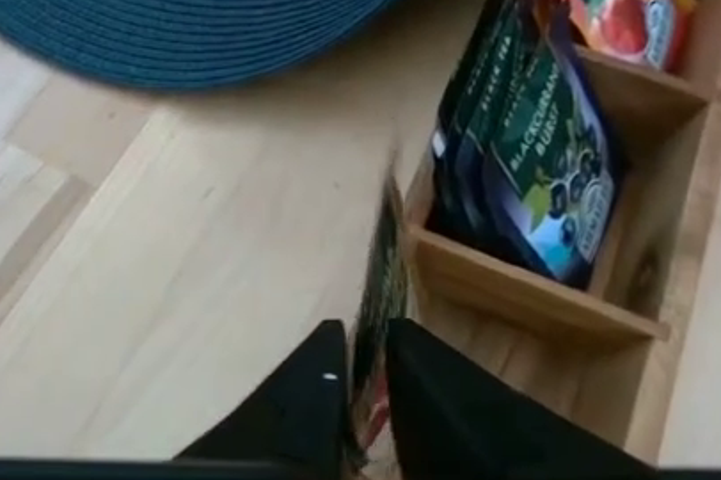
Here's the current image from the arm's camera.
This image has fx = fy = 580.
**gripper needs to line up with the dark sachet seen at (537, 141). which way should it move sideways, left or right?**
right

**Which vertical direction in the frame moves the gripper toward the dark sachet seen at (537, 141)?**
up

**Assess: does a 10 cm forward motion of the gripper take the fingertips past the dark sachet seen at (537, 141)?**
yes

